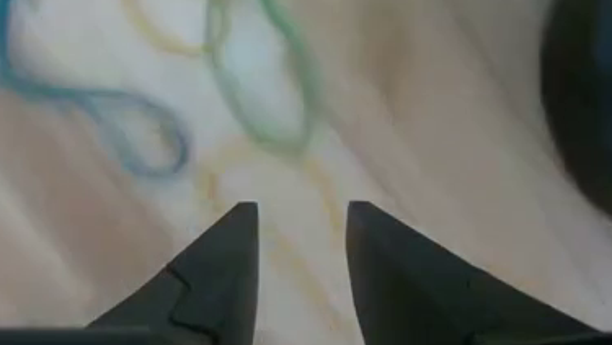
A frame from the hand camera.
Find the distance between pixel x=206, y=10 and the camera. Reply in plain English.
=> In this image, the depth of pixel x=206, y=10 is roughly 20.5 cm.
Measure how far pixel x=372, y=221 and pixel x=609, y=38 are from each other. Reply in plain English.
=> The straight-line distance between pixel x=372, y=221 and pixel x=609, y=38 is 17.7 cm.
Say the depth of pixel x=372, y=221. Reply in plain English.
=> In camera coordinates, pixel x=372, y=221 has a depth of 9.8 cm.
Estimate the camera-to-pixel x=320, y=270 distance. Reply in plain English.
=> The estimated depth of pixel x=320, y=270 from the camera is 21.9 cm.
